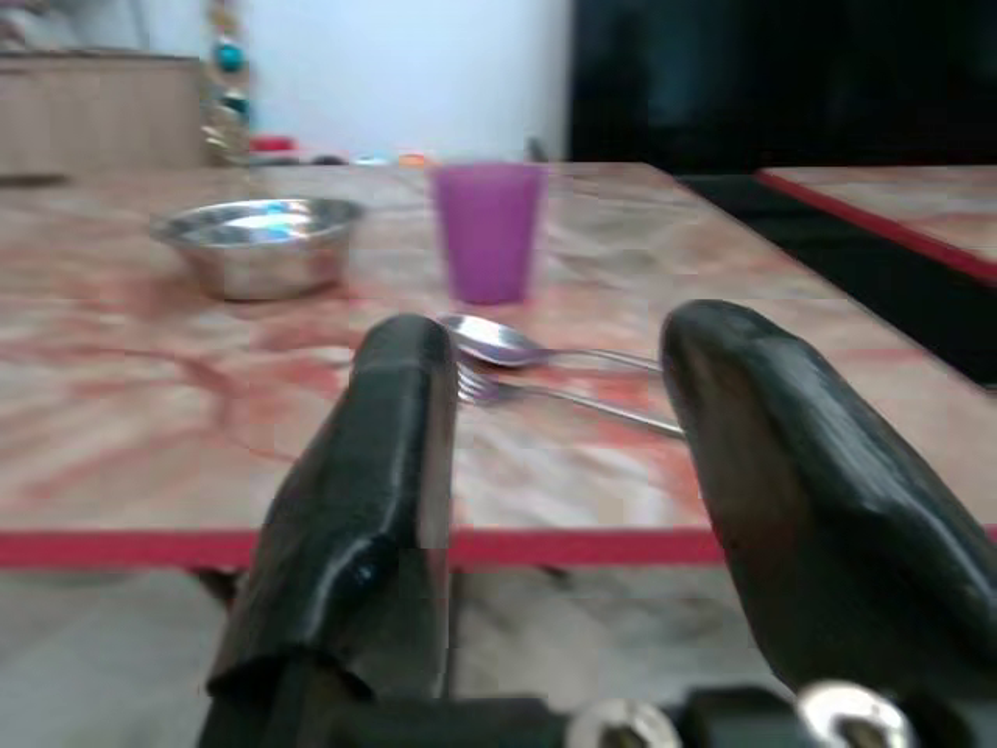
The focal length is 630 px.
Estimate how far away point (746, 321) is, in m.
0.084
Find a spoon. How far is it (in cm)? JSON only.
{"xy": [489, 342], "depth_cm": 32.1}
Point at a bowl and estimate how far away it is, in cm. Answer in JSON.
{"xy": [254, 250], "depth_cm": 40.1}
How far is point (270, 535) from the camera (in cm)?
6.8
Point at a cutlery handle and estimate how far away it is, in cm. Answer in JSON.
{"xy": [603, 405], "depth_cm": 27.7}
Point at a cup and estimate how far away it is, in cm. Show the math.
Position in the image: (503, 253)
Endpoints: (441, 234), (535, 234)
Span in the image = 535 − 441 = 94 px
Physical span ≈ 6.1 cm
Distance = focal length × physical span / span in the image = 630 × 6.1 / 94 = 40.9 cm
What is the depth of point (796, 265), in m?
0.474
